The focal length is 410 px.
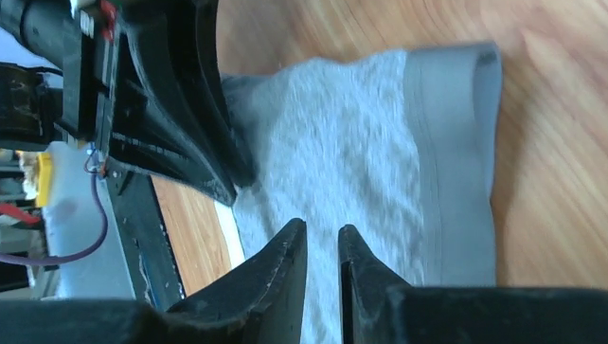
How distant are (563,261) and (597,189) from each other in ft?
0.10

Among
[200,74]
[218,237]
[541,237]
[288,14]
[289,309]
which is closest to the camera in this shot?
[289,309]

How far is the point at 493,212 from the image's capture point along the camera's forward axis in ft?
0.53

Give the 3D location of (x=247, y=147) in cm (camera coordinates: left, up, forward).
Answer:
(3.6, 1.6, 26.9)

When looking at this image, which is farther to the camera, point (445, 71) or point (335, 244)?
point (335, 244)

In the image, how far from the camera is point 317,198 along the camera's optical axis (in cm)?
22.2

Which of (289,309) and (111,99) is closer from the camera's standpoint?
(289,309)

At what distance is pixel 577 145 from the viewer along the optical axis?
136 millimetres

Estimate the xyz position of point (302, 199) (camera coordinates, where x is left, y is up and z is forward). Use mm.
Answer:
(0, -16, 234)

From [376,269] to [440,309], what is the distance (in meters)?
0.06

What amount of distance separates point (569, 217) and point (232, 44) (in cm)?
25.4

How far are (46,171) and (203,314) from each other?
0.92 meters

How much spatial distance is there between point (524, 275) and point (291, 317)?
10.1 centimetres

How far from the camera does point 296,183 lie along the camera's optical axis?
0.768 ft

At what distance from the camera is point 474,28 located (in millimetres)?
164

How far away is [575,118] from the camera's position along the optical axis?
13.6cm

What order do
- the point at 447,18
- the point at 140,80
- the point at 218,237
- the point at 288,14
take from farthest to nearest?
the point at 218,237
the point at 288,14
the point at 140,80
the point at 447,18

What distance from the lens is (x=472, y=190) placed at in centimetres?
15.5

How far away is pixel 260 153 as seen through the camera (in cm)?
25.8

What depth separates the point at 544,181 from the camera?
145mm

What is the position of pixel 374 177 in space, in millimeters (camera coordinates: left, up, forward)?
(-33, -3, 189)

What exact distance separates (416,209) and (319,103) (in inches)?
2.95

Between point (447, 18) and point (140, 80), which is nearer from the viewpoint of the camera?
point (447, 18)
